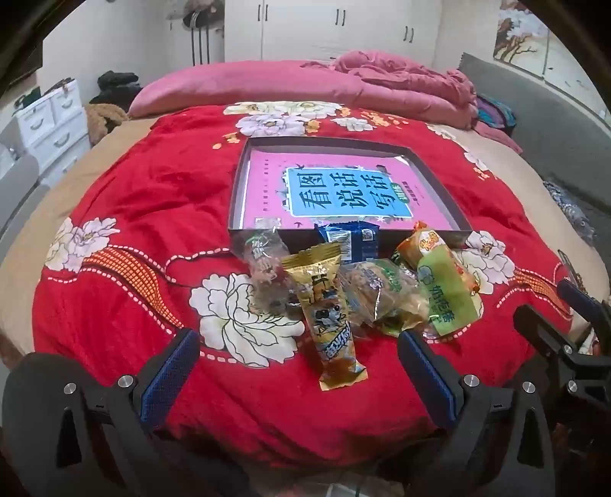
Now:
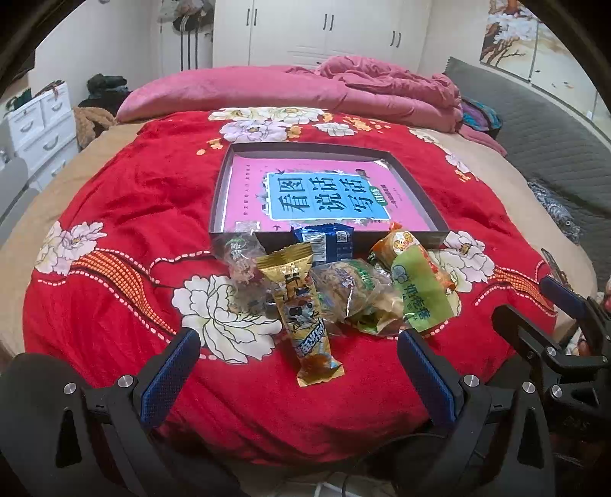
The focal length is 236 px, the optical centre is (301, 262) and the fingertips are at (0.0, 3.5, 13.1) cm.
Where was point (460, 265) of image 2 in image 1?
[482, 265]
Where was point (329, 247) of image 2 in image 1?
[354, 245]
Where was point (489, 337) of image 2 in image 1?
[510, 338]
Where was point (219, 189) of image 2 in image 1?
[238, 185]
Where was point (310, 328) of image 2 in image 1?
[336, 331]
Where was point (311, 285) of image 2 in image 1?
[339, 287]
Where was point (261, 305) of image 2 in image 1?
[284, 305]
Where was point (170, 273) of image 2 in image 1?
[187, 271]
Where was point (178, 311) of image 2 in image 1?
[195, 311]
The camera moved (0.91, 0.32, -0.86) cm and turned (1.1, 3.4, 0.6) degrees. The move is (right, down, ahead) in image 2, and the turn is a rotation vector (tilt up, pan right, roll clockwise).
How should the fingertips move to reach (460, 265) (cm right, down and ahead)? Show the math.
Same point in image 1: (482, 265)
Lens distortion: too large to triangulate
Depth ≈ 26.9 cm
Right of the camera ≈ 21.8 cm
Down from the camera ≈ 0.4 cm
Offset = (right, down, depth) − fingertips = (21.8, 0.4, 26.9) − (0.0, 3.5, 13.1) = (21.8, -3.1, 13.8) cm
Would the fingertips close on that exact spot? no
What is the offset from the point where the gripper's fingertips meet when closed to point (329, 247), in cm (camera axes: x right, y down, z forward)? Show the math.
Same point in image 1: (354, 245)
Lens distortion: too large to triangulate
Depth ≈ 22.1 cm
Right of the camera = (x − centre x) × depth / focal length = (329 − 301) × 22.1 / 236 = 2.6 cm
Down from the camera = (y − centre y) × depth / focal length = (247 − 262) × 22.1 / 236 = -1.4 cm
Offset = (right, down, depth) − fingertips = (2.6, -1.4, 22.1) − (0.0, 3.5, 13.1) = (2.6, -4.9, 9.0) cm
Would the fingertips close on that exact spot? no
